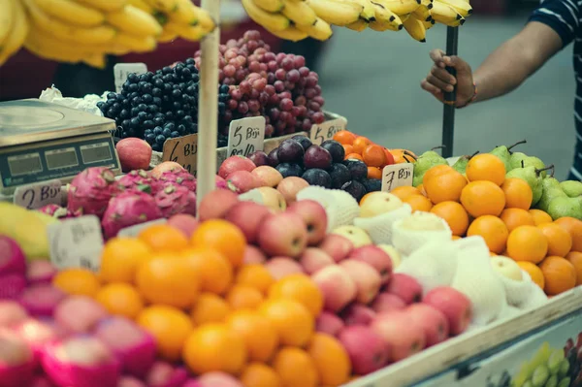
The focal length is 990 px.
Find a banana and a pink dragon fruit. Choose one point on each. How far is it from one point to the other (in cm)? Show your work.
Banana: at (134, 21), depth ≈ 126.7 cm
Pink dragon fruit: at (129, 211), depth ≈ 137.7 cm
Difference in the image plane ≈ 24.7 cm
Depth difference = 137.7 − 126.7 = 11.0 cm
Total distance = √(difference in the image plane² + depth difference²) = √(24.7² + 11.0²) = 27.0 cm
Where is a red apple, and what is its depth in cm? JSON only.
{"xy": [451, 306], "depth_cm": 130.9}
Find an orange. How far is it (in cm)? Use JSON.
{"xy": [169, 281], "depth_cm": 113.4}
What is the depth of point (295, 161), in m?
1.778
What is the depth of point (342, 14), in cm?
159.0
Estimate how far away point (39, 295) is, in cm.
113.9
